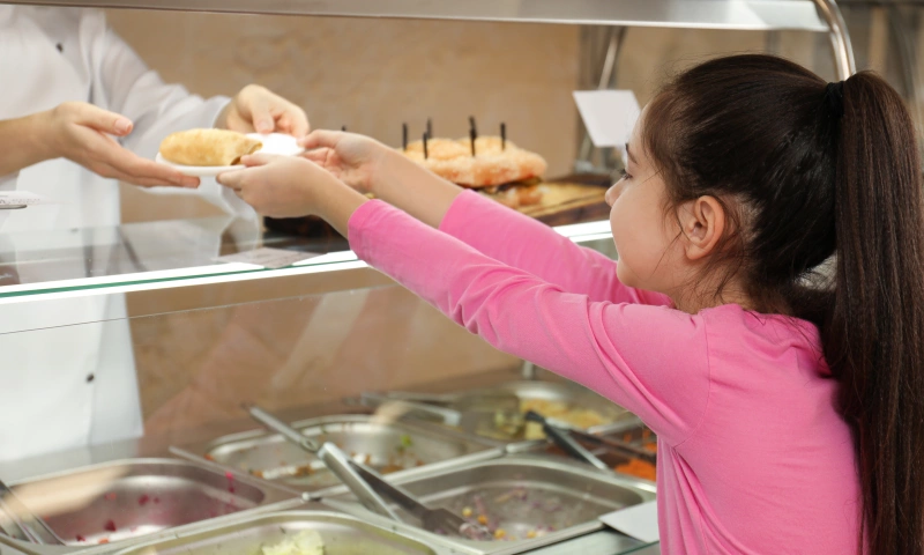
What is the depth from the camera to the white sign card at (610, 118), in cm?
139.6
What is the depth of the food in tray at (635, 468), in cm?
142.7
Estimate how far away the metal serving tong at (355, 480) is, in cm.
125.0
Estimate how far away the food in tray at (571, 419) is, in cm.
167.5
